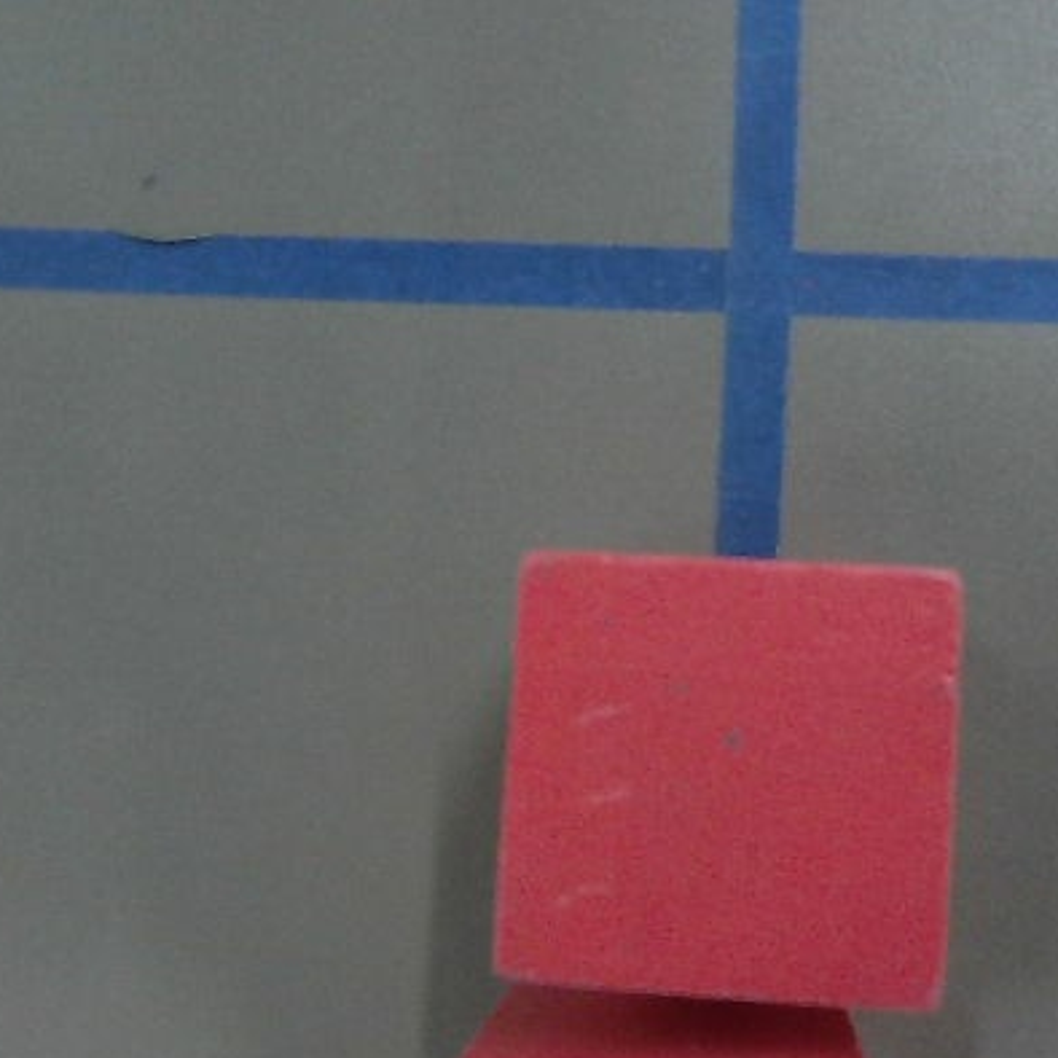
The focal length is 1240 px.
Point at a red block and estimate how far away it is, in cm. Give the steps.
Pixel: (734, 726)
Endpoints: (508, 764), (951, 792)
Apparent span = sqrt((951 - 508)^2 + (792 - 764)^2) = 444 px
True span ≈ 5.0 cm
Distance from the camera = focal length * true span / apparent span = 1240 * 5.0 / 444 = 14.0 cm
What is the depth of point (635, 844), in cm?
14.0
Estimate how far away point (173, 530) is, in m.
0.20
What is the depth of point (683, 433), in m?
0.19
